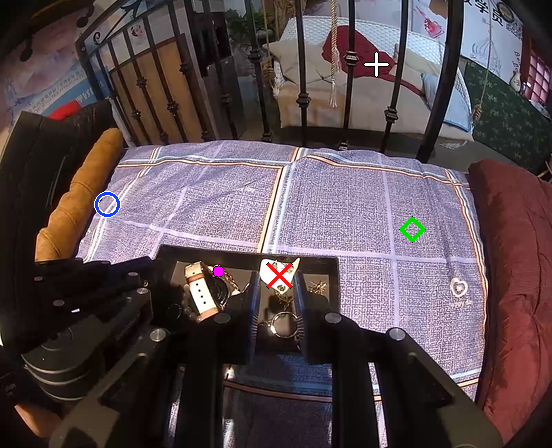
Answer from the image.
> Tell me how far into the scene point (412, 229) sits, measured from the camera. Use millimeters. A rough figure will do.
244 mm
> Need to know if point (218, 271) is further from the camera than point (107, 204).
no
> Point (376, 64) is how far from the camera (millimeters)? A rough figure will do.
890 mm
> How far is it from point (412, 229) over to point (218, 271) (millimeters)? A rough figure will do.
255 mm
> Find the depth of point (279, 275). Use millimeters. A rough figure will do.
132 mm
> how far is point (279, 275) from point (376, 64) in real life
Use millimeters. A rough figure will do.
1370 mm
